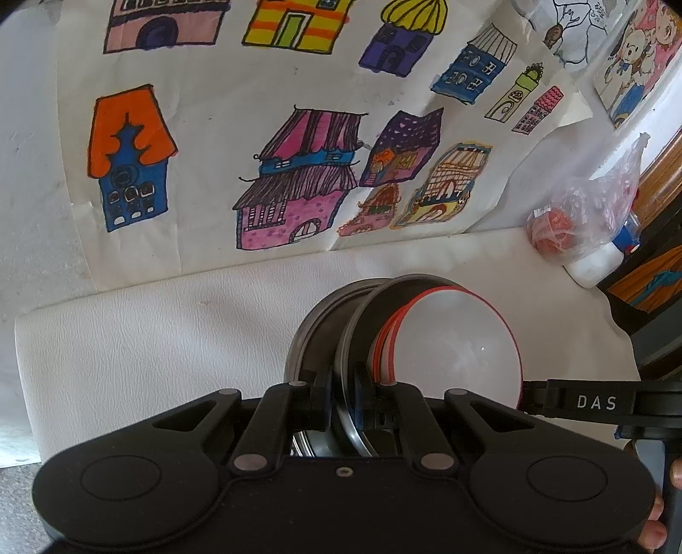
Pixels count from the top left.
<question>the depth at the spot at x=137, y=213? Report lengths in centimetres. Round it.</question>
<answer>Around 14 centimetres.</answer>
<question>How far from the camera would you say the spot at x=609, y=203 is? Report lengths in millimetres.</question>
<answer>That's 315 millimetres.</answer>
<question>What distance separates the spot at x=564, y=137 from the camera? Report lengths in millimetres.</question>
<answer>That's 268 millimetres.</answer>
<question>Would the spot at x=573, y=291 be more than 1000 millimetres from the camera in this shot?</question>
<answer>No.</answer>
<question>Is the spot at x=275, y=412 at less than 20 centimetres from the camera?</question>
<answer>Yes.</answer>
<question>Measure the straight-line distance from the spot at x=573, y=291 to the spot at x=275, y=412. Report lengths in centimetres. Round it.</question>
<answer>Looks like 50 centimetres.</answer>
